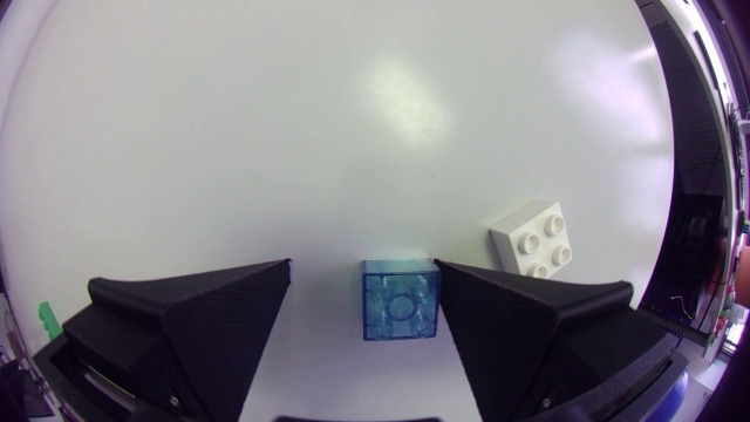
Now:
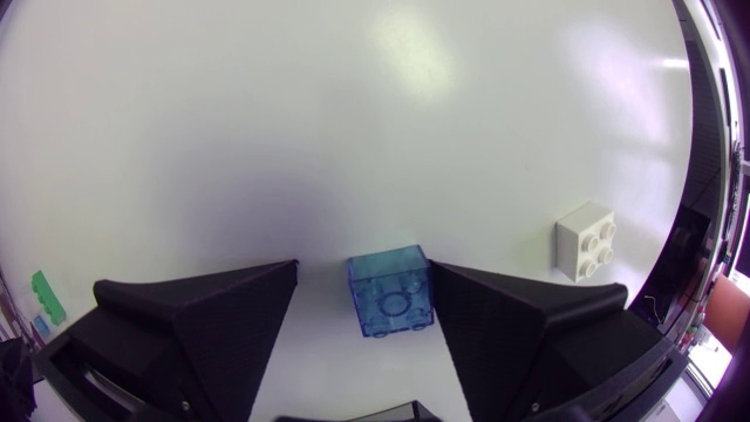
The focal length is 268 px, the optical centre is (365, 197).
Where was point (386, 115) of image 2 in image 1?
[281, 148]
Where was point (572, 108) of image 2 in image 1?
[483, 103]
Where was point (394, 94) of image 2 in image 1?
[287, 130]
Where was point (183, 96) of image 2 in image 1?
[147, 151]
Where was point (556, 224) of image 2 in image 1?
[489, 230]
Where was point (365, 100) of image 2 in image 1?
[264, 139]
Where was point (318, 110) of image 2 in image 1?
[232, 153]
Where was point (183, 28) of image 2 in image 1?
[147, 98]
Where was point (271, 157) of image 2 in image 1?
[203, 193]
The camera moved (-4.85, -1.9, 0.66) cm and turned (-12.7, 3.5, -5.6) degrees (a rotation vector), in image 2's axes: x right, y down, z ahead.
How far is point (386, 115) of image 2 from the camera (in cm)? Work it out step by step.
In image 1: (281, 148)
Lens distortion: small
Without the rotation = (281, 148) rotated by (12.7, -3.5, 5.6) degrees = (264, 71)
Parallax in x = 264 - 386 = -122 px
Pixels from centre = 264 - 365 = -101 px
Depth = (focal length * move right - pixels from centre * move ahead) / parallax = (268 * (-4.85) - (-101) * 0.66) / (-122) = (-1299.8 - (-66.66)) / (-122) = -1233.14 / (-122) = 10.1 cm
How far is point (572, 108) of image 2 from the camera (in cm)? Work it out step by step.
In image 1: (483, 103)
Lens distortion: too large to triangulate
Depth by eye ≈ 9.8 cm
